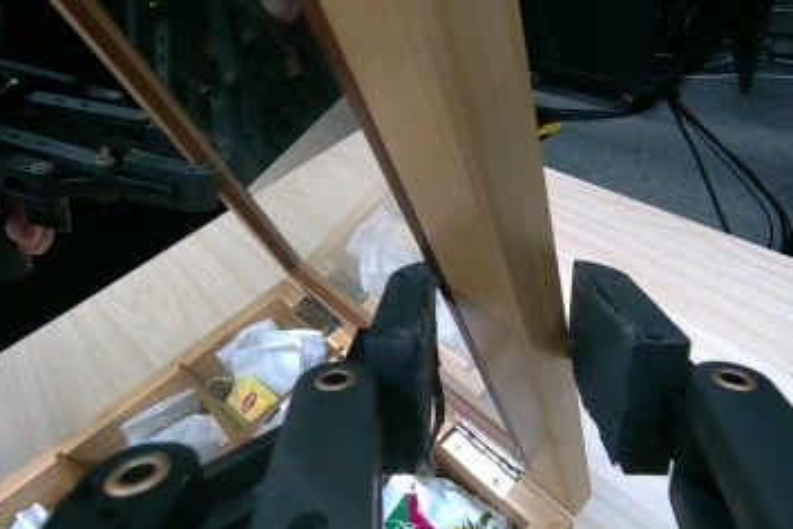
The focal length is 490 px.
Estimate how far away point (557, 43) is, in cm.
162.2
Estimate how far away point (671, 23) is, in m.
1.559
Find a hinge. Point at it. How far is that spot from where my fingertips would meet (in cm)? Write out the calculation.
Where the fingertips would meet: pixel (499, 295), depth ≈ 11.2 cm
Hinge: pixel (492, 467), depth ≈ 21.6 cm
Forward = object depth - fingertip depth = 21.6 - 11.2 = 10.4 cm
Right of the fingertips ≈ 0.5 cm
Down from the fingertips ≈ 8.3 cm
Total distance = sqrt(forward^2 + right^2 + down^2) = sqrt(10.4^2 + 0.5^2 + 8.3^2) = 13.3 cm
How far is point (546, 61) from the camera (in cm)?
169.1
